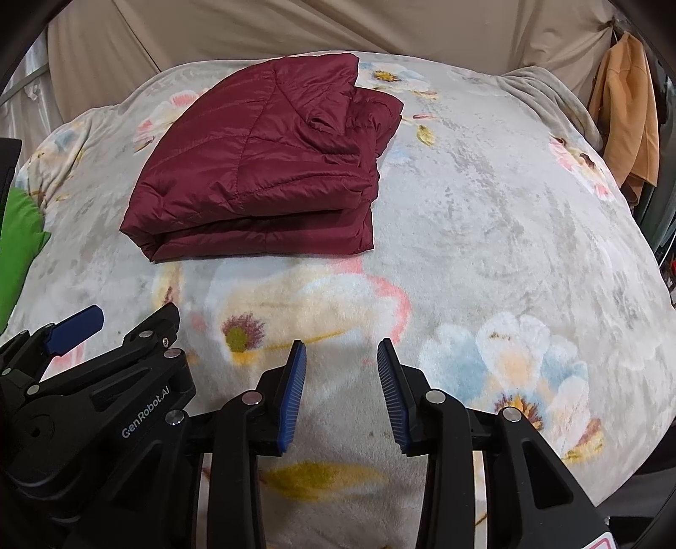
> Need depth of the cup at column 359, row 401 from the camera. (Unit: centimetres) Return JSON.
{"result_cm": null}
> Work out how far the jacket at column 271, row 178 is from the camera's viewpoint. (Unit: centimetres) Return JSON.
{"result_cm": 15.6}
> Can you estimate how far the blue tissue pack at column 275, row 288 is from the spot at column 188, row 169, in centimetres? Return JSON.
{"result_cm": null}
